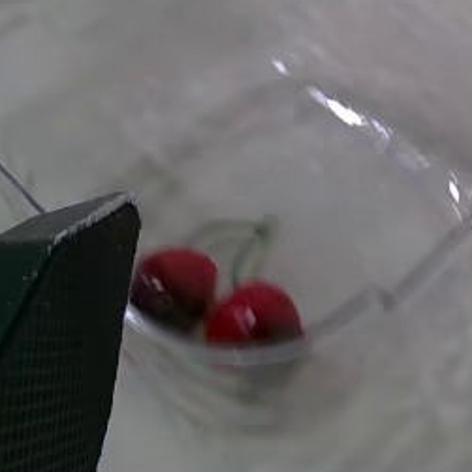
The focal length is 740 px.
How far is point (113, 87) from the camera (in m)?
0.317
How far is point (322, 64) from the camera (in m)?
0.322
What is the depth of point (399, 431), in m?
0.219
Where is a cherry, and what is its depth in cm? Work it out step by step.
Position in the image: (175, 281)
Edge pixels: (157, 318), (193, 248)
Apparent size = sqrt((193 - 157)^2 + (318 - 248)^2) = 79 px
Physical size ≈ 2.4 cm
Depth = focal length * physical size / apparent size = 740 * 2.4 / 79 = 22.5 cm
